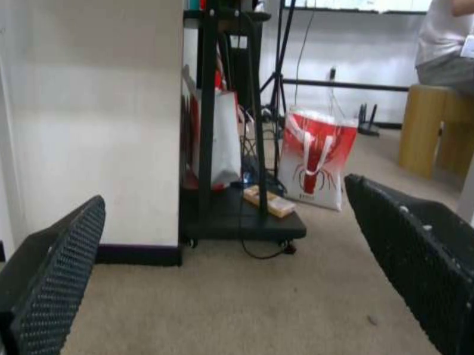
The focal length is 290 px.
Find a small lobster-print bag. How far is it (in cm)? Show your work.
Pixel: (318, 159)
Endpoints: (281, 150), (344, 164)
Size in pixels = sqrt((344 - 281)^2 + (164 - 150)^2) = 65 px
Real size ≈ 26.3 cm
Distance from the camera = focal length * real size / size in pixels = 290 * 26.3 / 65 = 117.3 cm
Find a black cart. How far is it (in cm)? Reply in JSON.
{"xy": [235, 214], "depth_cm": 98.8}
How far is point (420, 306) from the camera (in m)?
0.080
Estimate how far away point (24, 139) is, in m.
0.758
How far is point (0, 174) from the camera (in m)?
0.679
